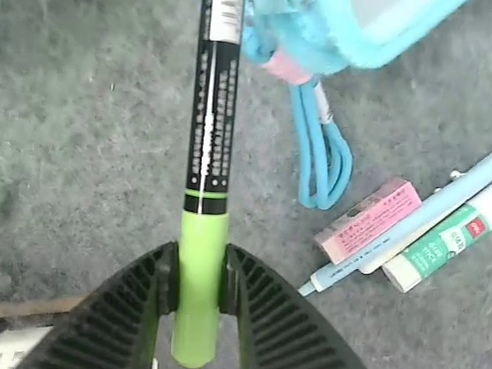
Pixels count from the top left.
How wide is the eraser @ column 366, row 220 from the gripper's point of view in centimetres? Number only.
2.0

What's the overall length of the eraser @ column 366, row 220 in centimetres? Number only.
6.1

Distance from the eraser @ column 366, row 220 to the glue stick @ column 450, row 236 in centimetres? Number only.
4.9

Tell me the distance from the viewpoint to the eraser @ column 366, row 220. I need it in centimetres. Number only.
24.4

